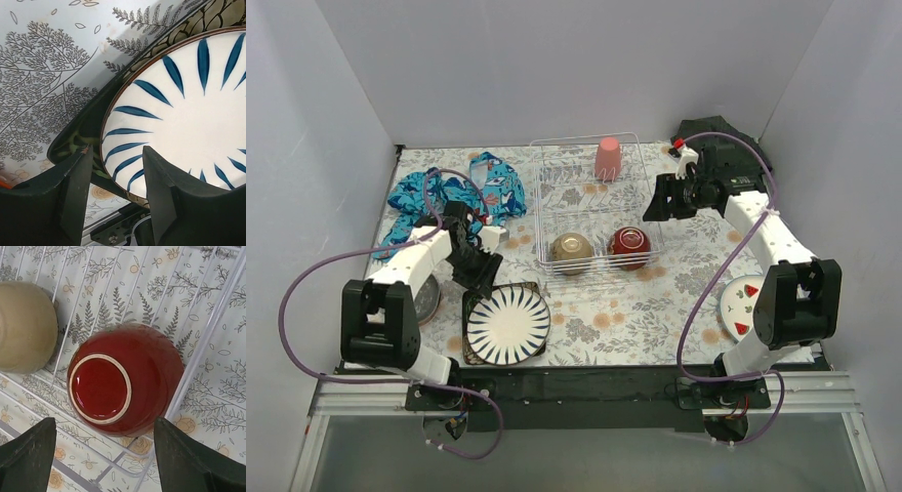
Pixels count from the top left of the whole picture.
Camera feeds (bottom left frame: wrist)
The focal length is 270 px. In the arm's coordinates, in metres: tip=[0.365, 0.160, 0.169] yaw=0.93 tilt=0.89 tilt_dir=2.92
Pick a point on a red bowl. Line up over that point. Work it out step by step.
Red bowl: pixel (117, 382)
Spot straight below the gripper: (151, 404)
Gap right in the picture ≈ -0.024 m
Gap up in the picture ≈ 0.017 m
Picture right, in the arm's axes = (cos(yaw), sin(yaw)) = (cos(0.93), sin(0.93)) = (0.598, 0.802)
Picture up, in the arm's axes = (-sin(yaw), cos(yaw)) = (-0.802, 0.598)
Move = gap right × picture right + gap up × picture up = -0.024 × (0.598, 0.802) + 0.017 × (-0.802, 0.598) = (-0.028, -0.009) m
Goal = tip + move = (0.365, 0.160) + (-0.028, -0.009) = (0.337, 0.151) m
Length of the move = √((-0.028)² + (-0.009)²) = 0.029 m
Lined up to begin with (within 0.02 m)? 0.029 ≥ 0.02, so no
